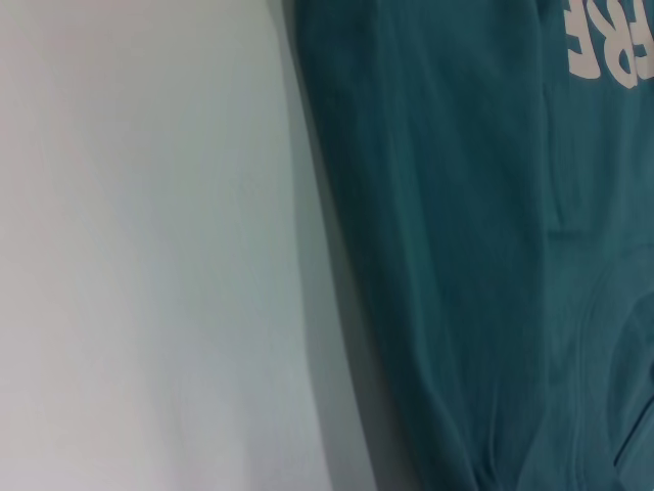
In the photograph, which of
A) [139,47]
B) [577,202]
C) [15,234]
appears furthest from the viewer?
[577,202]

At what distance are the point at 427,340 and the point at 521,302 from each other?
42mm

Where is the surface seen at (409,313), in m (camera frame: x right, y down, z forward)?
(0.028, 0.020, 0.198)

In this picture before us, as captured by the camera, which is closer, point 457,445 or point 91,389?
point 91,389

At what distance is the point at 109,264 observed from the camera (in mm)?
150

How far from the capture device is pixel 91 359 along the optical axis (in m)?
0.14

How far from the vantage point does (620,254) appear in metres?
0.29

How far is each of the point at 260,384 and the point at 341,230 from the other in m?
0.06

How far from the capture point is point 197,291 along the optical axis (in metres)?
0.16

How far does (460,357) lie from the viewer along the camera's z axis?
208 mm

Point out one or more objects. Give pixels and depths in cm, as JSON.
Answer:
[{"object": "shirt", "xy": [460, 257], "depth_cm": 21.3}]

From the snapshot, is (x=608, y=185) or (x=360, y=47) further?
(x=608, y=185)

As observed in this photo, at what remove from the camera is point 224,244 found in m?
0.17

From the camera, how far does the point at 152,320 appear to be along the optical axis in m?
0.15

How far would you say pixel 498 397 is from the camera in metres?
0.21

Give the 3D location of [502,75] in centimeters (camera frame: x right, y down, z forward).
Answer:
(6.8, -6.5, 23.5)

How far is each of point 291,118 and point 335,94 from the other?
1.8 centimetres

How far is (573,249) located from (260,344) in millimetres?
158
